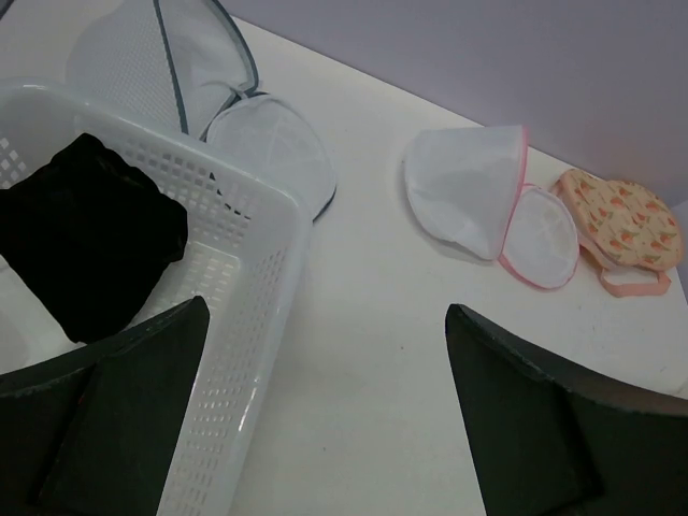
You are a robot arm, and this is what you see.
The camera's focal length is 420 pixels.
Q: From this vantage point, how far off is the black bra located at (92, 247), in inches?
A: approximately 12.8 in
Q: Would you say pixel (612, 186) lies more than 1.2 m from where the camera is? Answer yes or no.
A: no
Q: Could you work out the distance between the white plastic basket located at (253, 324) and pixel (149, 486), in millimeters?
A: approximately 241 mm
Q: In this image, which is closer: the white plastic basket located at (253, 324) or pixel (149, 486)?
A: pixel (149, 486)
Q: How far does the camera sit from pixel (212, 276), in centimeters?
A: approximately 41.3 cm
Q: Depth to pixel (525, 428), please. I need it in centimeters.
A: approximately 8.7 cm
